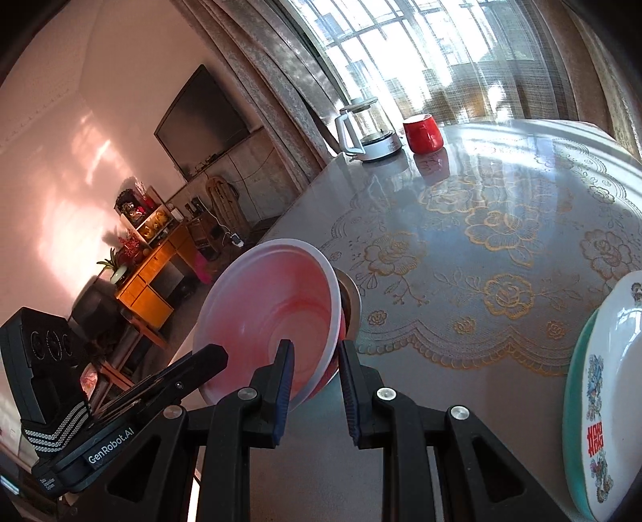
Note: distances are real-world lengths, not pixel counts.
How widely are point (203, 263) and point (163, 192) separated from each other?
1.029 metres

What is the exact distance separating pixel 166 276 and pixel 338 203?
286.0cm

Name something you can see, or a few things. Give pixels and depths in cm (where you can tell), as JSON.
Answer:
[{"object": "teal plate", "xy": [578, 361]}, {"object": "steel basin", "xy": [349, 297], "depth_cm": 22.2}, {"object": "white printed plate", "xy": [614, 361]}, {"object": "red mug", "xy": [423, 135], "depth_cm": 45.6}, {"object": "glass kettle", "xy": [365, 129]}, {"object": "lace-patterned cloth", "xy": [482, 261]}]

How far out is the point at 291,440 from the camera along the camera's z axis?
19.8 cm

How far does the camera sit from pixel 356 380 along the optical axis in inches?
3.38

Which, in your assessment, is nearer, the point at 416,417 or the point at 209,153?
the point at 416,417

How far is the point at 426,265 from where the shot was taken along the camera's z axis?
0.271 metres

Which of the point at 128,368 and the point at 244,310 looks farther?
the point at 128,368

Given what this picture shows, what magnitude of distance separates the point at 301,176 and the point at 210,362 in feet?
4.375

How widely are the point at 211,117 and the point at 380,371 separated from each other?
1.752m

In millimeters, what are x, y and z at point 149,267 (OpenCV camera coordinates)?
(-1787, -146, 2229)

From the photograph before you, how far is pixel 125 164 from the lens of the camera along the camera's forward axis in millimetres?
2220

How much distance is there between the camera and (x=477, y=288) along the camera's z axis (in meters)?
0.213

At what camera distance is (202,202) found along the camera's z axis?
206.2 centimetres

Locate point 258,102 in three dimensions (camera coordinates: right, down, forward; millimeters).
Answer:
(-291, -903, 990)

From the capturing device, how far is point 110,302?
79.67 inches

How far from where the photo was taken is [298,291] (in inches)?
6.77
